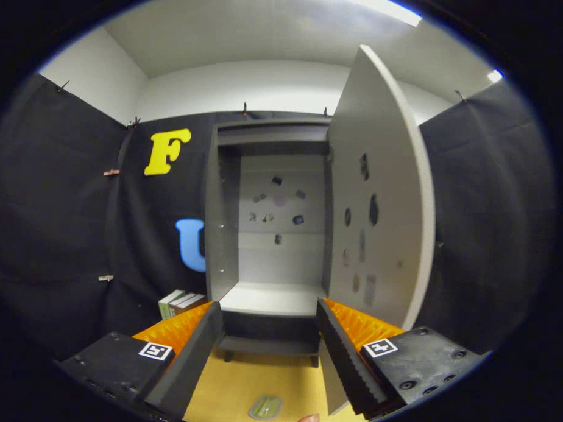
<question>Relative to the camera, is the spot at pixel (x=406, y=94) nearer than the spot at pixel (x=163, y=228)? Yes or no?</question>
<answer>No.</answer>
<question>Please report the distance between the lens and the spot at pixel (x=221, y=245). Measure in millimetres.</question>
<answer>605 millimeters.</answer>
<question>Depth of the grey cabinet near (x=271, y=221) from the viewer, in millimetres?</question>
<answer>824 millimeters.</answer>
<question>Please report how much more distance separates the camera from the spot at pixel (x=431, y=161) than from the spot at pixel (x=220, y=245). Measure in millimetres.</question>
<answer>269 millimeters.</answer>
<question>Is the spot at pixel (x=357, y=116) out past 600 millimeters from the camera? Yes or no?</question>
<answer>No.</answer>
